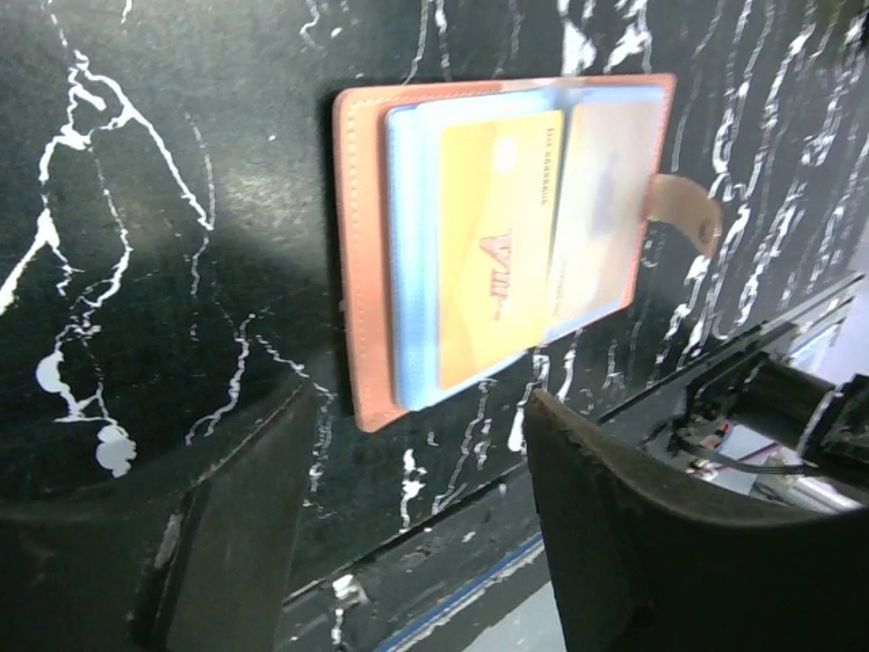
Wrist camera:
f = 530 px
Input: distance left right from fingers to the orange credit card at (x=498, y=163)?
1. left by 2.4 cm
2. right by 2.4 cm
Output: 2
Input: How far should the end effector advance along its axis to be level with the orange credit card at (x=498, y=163)?
1. 10.0 cm
2. 6.0 cm
Output: 2
